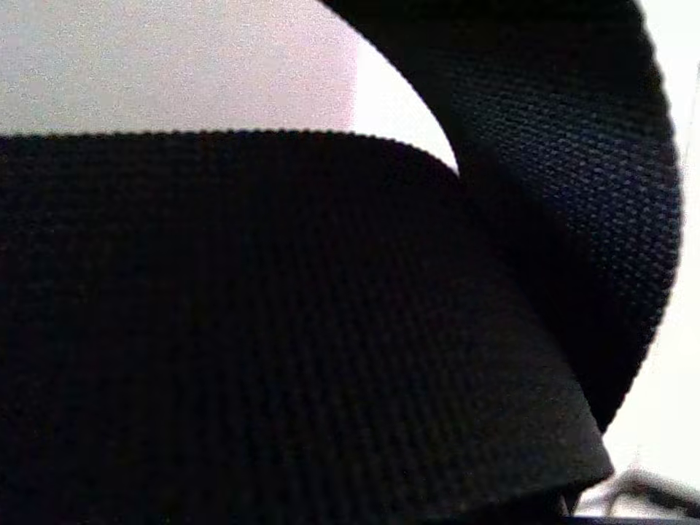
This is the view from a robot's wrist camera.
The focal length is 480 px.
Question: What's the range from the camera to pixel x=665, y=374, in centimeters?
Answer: 50.3 cm

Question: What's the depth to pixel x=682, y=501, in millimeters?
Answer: 463 mm

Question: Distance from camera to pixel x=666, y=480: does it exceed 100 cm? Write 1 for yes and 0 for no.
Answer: 0

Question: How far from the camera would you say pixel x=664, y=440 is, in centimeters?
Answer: 48.9 cm

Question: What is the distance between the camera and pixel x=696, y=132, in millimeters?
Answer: 501 mm

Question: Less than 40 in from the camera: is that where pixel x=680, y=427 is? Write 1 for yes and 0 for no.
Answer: 1

